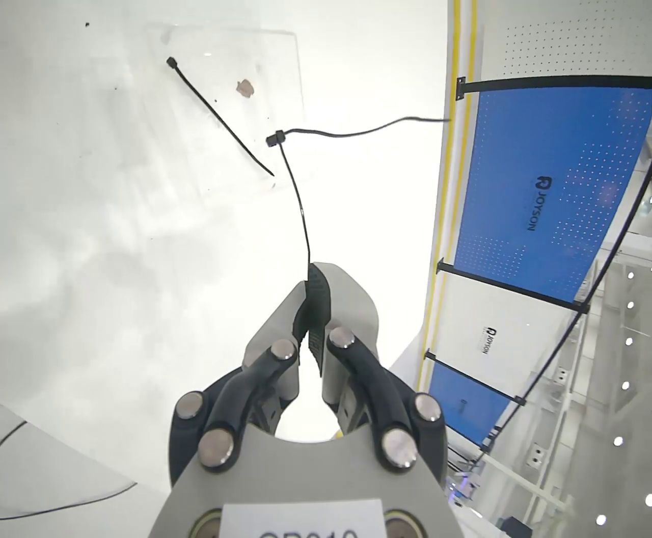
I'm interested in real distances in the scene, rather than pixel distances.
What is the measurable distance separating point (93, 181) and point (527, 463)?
6000 millimetres

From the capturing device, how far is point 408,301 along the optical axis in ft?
1.87

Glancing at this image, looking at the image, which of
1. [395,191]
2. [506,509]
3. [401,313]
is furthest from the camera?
[506,509]

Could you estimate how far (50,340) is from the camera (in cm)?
14.6

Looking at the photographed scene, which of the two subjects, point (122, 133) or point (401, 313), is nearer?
point (122, 133)

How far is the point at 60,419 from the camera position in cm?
15.9

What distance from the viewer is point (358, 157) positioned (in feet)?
1.00

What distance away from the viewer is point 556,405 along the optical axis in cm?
360.2

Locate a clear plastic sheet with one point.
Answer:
(264, 66)

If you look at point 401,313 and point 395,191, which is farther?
point 401,313

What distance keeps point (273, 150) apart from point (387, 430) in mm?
219

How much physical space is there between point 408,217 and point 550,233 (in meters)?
1.72

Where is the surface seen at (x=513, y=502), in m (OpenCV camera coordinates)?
(3.036, 3.941, 3.564)

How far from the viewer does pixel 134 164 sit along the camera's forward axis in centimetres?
15.5

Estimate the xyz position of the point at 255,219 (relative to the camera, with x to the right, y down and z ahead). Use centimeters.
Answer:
(-6.1, -3.3, 22.9)

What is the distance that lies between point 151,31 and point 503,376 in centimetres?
368.3

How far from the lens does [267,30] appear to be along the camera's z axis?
18.6cm

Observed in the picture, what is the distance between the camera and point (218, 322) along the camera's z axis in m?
0.23

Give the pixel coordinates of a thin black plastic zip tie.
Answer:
[299, 203]
